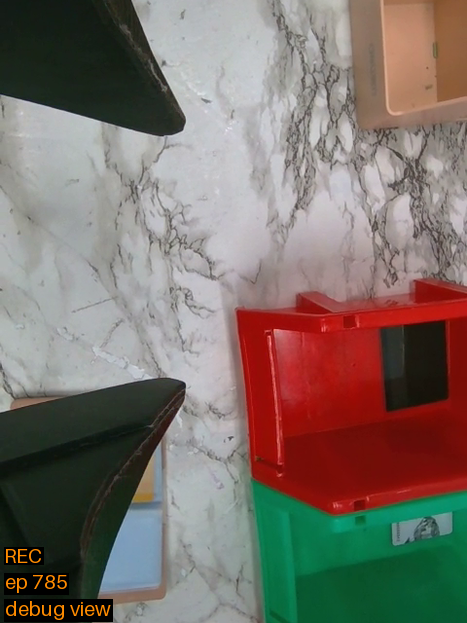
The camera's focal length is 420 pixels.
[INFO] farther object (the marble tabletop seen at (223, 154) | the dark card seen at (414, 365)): The dark card.
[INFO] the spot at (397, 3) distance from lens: 10.7in.
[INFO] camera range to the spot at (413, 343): 12.9in.
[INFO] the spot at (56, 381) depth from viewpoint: 11.6in.
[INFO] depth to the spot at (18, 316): 11.1in.
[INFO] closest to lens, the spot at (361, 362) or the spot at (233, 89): The spot at (233, 89).
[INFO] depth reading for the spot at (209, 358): 12.1in.
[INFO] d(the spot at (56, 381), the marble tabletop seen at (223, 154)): 7.6in.
